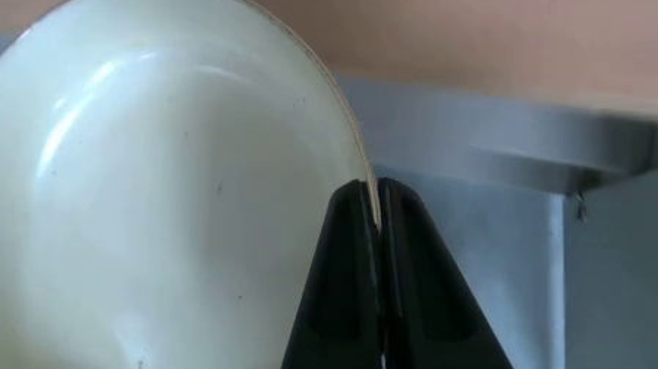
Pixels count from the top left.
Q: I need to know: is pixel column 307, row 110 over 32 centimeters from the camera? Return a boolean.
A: False
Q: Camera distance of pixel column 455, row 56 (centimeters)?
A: About 18.7 centimeters.
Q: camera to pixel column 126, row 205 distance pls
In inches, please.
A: About 6.8 inches.
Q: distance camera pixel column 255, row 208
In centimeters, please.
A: About 16.1 centimeters.
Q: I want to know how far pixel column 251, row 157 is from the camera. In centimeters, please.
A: About 16.1 centimeters.
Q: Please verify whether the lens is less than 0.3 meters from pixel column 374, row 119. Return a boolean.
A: False
